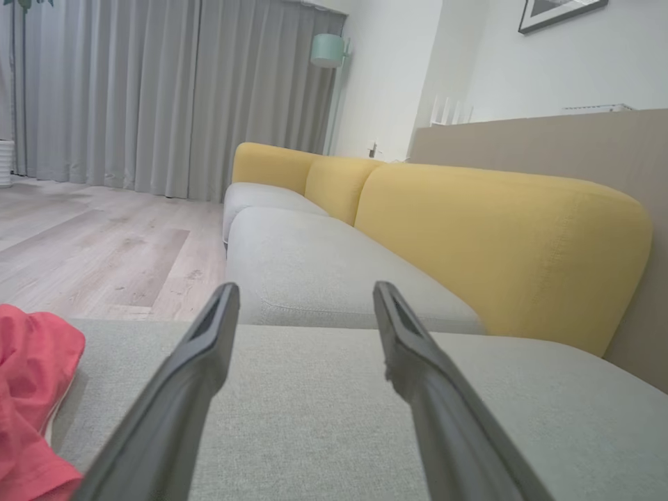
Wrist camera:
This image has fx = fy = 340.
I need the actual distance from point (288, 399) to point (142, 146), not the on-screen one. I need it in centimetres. 362.6cm
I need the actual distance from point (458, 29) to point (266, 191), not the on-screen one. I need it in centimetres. 139.0cm
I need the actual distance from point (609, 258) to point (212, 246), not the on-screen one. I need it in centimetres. 182.6cm
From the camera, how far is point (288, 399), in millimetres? 311mm
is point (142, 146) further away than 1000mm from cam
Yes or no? yes
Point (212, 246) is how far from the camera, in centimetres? 201.3cm
